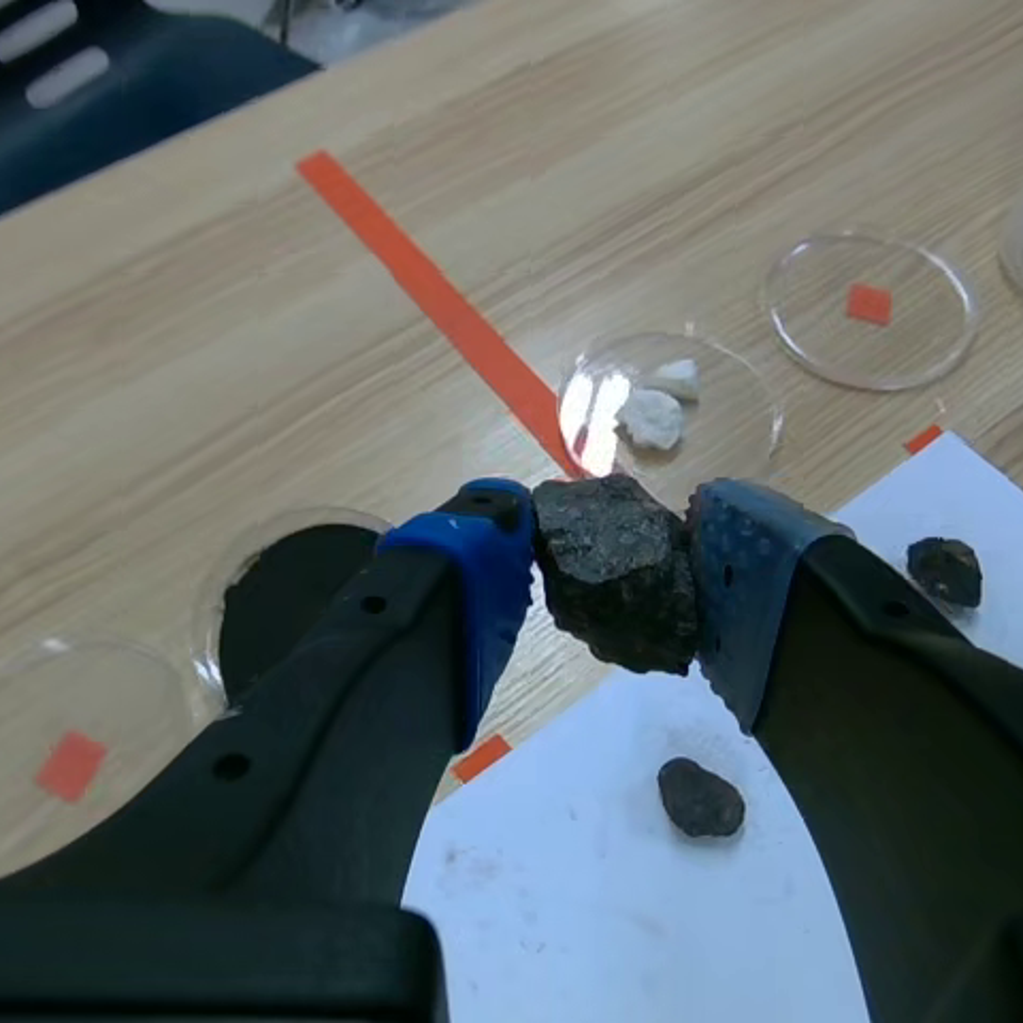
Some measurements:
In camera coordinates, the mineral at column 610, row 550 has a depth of 14.5 cm.
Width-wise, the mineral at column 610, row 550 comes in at 2.5 cm.
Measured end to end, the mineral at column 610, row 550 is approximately 3.6 cm.
